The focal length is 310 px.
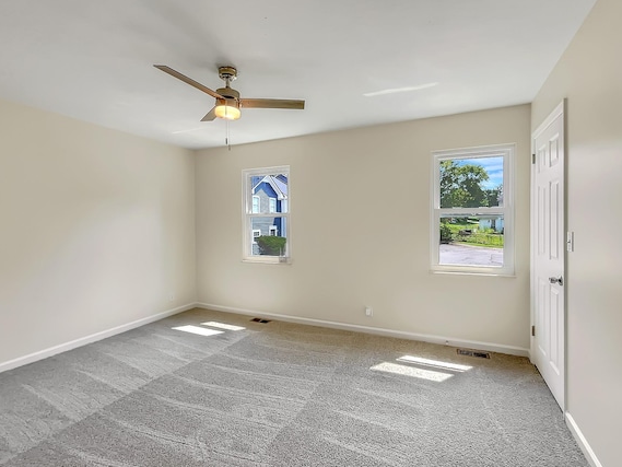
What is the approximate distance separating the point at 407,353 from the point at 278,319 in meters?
1.88

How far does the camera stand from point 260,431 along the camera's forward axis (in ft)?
6.66

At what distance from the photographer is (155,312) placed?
14.5ft

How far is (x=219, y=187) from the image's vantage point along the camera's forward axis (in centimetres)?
479

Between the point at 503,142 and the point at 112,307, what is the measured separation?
4.86 metres

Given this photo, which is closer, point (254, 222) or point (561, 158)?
point (561, 158)

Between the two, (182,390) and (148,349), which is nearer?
(182,390)

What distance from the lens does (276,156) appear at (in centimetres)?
429

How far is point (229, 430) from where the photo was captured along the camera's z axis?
2.05 metres

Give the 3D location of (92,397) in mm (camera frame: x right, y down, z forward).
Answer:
(-1734, 1305, 2491)

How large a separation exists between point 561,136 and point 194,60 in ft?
8.67

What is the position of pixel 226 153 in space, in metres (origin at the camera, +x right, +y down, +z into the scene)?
(-1.27, -1.21, 4.70)

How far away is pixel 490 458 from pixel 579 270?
1.23 m

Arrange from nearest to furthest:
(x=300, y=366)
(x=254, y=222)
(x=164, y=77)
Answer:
1. (x=164, y=77)
2. (x=300, y=366)
3. (x=254, y=222)

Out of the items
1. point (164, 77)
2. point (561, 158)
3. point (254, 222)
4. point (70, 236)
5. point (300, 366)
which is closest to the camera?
point (561, 158)

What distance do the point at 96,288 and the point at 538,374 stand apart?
15.5ft

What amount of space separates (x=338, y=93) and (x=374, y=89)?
32 centimetres

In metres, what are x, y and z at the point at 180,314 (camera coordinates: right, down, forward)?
(-1.94, 1.21, 4.66)

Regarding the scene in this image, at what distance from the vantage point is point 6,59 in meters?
2.23

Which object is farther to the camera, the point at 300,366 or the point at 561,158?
the point at 300,366

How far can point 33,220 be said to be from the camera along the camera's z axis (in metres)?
3.16

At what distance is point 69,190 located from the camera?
344 cm

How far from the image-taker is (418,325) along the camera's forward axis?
3472 millimetres
